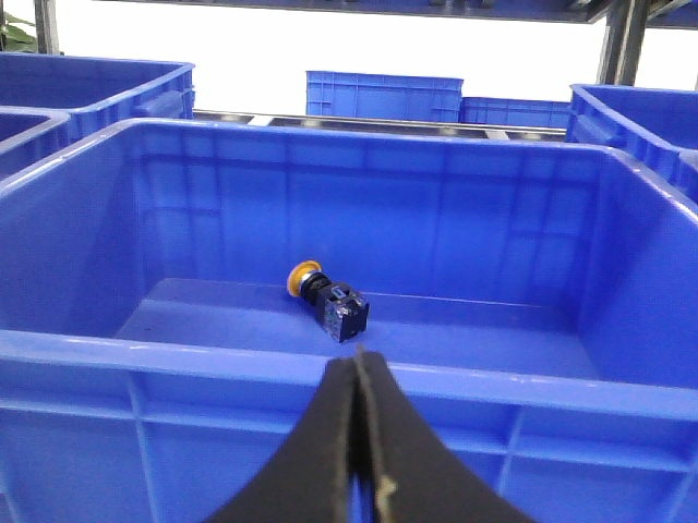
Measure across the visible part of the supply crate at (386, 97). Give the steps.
Real size ≈ 42.1 cm
Edges: (306, 92), (460, 100)
Size in pixels = √((460 − 306)² + (100 − 92)²) = 154 px
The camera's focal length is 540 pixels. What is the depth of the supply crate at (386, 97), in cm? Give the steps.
Distance from the camera = focal length × real size ÷ size in pixels = 540 × 42.1 ÷ 154 = 147.6 cm
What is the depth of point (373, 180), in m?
0.47
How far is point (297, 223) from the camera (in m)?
0.50
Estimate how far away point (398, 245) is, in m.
0.50
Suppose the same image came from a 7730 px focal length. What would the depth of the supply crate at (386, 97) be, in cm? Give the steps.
Distance from the camera = focal length × real size ÷ size in pixels = 7730 × 42.1 ÷ 154 = 2113.2 cm
